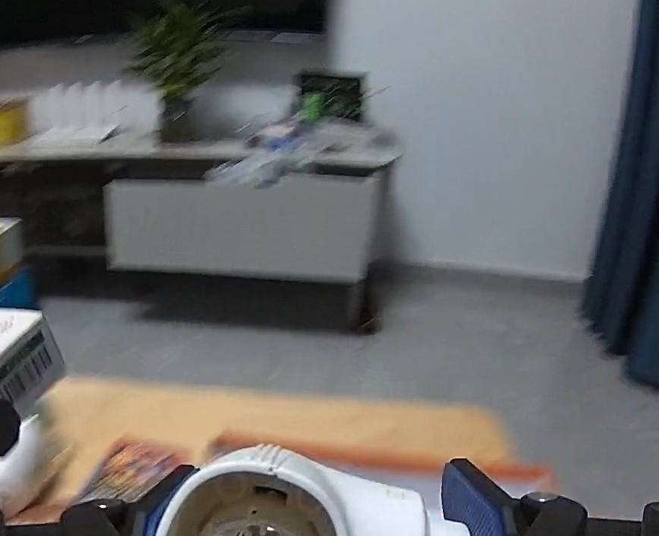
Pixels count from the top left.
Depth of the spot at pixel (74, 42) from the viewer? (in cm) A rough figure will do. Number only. 153
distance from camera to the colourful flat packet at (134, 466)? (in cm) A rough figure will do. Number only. 37
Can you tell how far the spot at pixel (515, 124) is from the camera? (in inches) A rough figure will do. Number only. 65
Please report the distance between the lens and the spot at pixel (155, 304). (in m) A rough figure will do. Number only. 1.56
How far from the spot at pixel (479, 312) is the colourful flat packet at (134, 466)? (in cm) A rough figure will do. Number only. 145
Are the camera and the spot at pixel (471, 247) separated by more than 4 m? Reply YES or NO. NO.
